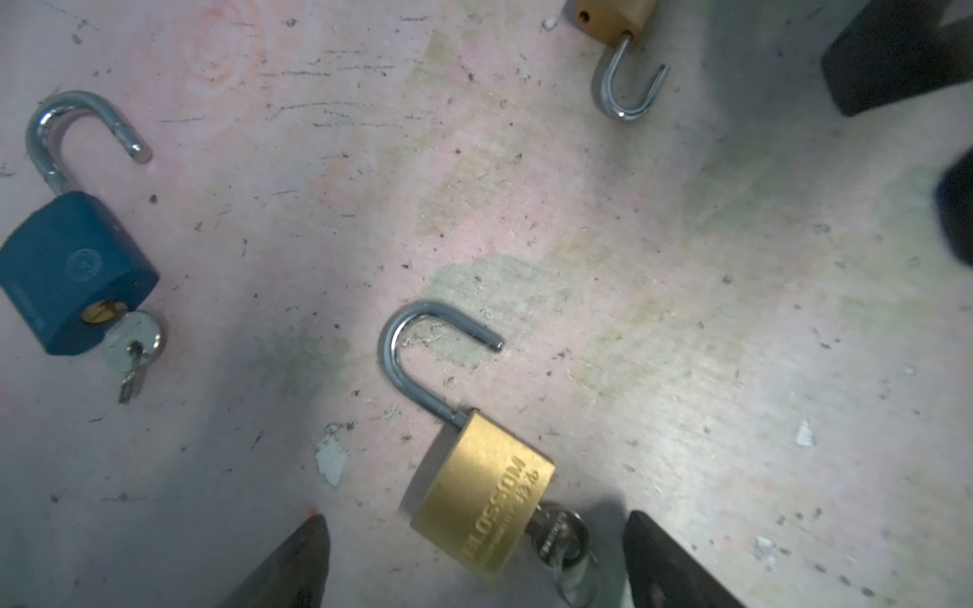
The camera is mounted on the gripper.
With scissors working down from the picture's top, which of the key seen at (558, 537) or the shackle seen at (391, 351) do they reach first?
The shackle
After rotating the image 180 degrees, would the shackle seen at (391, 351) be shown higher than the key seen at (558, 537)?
No
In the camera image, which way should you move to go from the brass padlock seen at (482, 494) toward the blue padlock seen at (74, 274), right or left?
Left
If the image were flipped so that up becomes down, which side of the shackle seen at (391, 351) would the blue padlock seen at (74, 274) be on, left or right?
Left
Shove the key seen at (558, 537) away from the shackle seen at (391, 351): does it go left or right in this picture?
Right
